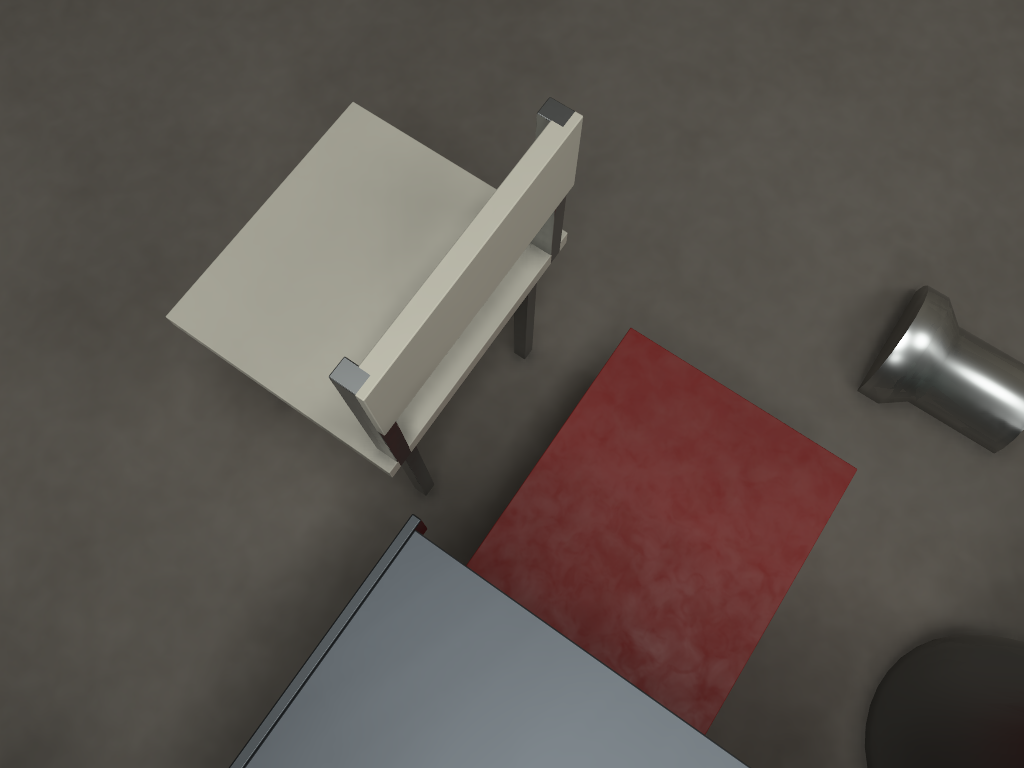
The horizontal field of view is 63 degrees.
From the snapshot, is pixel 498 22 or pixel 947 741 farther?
pixel 498 22

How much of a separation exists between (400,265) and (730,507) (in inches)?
26.36

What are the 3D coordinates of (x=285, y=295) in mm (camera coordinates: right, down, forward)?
(-358, -140, 1326)

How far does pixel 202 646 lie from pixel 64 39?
1.509 meters

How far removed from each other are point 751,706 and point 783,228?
103.0 centimetres

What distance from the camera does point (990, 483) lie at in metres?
1.737

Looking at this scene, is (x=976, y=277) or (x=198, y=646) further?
(x=976, y=277)

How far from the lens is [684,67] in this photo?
204.1cm

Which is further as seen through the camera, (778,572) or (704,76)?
(704,76)

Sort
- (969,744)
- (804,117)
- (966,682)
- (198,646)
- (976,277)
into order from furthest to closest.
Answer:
1. (804,117)
2. (976,277)
3. (198,646)
4. (966,682)
5. (969,744)

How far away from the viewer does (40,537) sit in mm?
1703

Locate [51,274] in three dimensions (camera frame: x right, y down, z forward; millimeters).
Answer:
(-1029, -245, 1877)

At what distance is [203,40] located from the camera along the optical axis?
6.774 ft

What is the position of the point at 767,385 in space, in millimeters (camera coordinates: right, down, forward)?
(548, 3, 1800)

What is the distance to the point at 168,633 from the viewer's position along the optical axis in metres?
1.648

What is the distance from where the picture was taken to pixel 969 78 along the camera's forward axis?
203.2cm

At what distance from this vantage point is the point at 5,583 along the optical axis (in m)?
1.676

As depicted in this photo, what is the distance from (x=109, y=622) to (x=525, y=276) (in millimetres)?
1084

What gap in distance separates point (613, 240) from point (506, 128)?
381mm

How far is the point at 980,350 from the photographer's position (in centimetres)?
172.5

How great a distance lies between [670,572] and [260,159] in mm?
1331

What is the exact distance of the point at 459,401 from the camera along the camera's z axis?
178.9 cm

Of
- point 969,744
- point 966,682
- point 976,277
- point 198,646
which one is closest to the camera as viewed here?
point 969,744
